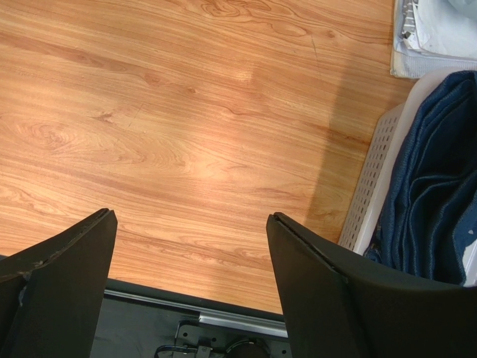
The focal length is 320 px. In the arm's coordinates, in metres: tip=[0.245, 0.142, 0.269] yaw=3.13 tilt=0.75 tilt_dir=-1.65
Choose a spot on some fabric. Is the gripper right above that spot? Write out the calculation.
Fabric: pixel (448, 204)
Spot straight below the gripper: (180, 163)
Gap right in the image ≈ 0.215 m
Gap up in the image ≈ -0.021 m
Image right, in the arm's axes = (cos(yaw), sin(yaw)) = (cos(3.13), sin(3.13)) = (-1.000, 0.012)
Image up, in the arm's axes = (-sin(yaw), cos(yaw)) = (-0.012, -1.000)
Move = gap right × image right + gap up × image up = 0.215 × (-1.000, 0.012) + (-0.021) × (-0.012, -1.000) = (-0.215, 0.024) m
Target = tip + move = (0.245, 0.142) + (-0.215, 0.024) = (0.030, 0.166) m
Distance to move = √((-0.215)² + 0.024²) = 0.216 m
Lined up (within 0.02 m)? 0.216 ≥ 0.02, so no
